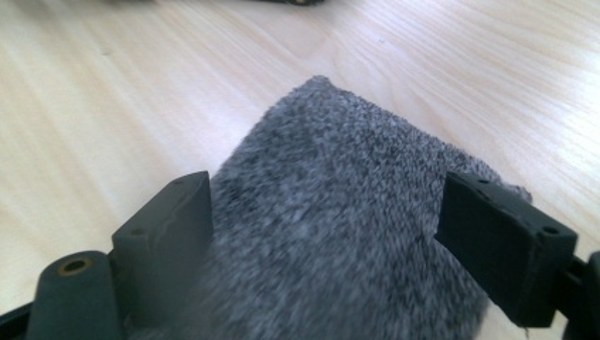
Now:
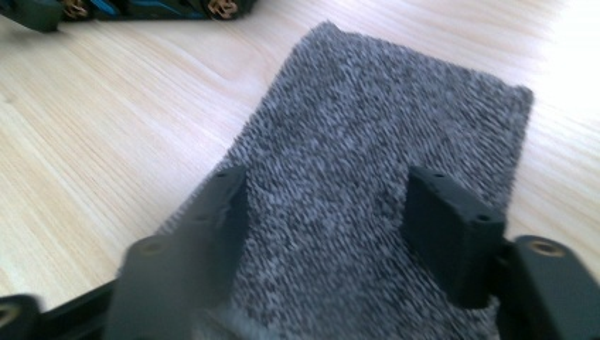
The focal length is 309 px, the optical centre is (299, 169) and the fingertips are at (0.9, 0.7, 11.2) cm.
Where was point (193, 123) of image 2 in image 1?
[266, 92]
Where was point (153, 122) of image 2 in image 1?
[230, 86]
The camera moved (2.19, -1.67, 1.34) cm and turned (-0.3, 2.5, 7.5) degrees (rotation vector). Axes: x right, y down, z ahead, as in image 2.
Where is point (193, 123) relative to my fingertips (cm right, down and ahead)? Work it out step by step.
In image 1: (266, 92)
Lens distortion: small
With the camera's turn undone = (266, 92) rotated by (0.3, -2.5, -7.5) degrees = (242, 96)
Disparity in x = 242 - 193 = 49 px
Pixels from centre = 242 - 299 = -57 px
Depth = (focal length × move right - pixels from centre × move ahead) / disparity = (309 × 2.19 - (-57) × 1.34) / 49 = (676.71 - (-76.38)) / 49 = 753.09 / 49 = 15.4 cm
Right of the camera = (x - centre x) × depth / focal length = (193 - 299) × 15.4 / 309 = -5.3 cm
Down from the camera = (y - centre y) × depth / focal length = (123 - 169) × 15.4 / 309 = -2.3 cm
From the fingertips = (right, down, depth) - fingertips = (-5.3, -2.3, 15.4) - (0.9, 0.7, 11.2) = (-6.2, -3.0, 4.2) cm
Is that point where the fingertips would close? no
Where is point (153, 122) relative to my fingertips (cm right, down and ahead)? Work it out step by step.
In image 1: (230, 86)
Lens distortion: small
With the camera's turn undone = (230, 86) rotated by (0.3, -2.5, -7.5) degrees = (205, 94)
Disparity in x = 205 - 153 = 52 px
Pixels from centre = 205 - 299 = -94 px
Depth = (focal length × move right - pixels from centre × move ahead) / disparity = (309 × 2.19 - (-94) × 1.34) / 52 = (676.71 - (-125.96)) / 52 = 802.67 / 52 = 15.4 cm
Right of the camera = (x - centre x) × depth / focal length = (153 - 299) × 15.4 / 309 = -7.3 cm
Down from the camera = (y - centre y) × depth / focal length = (122 - 169) × 15.4 / 309 = -2.3 cm
From the fingertips = (right, down, depth) - fingertips = (-7.3, -2.3, 15.4) - (0.9, 0.7, 11.2) = (-8.2, -3.0, 4.2) cm
Is that point where the fingertips would close? no
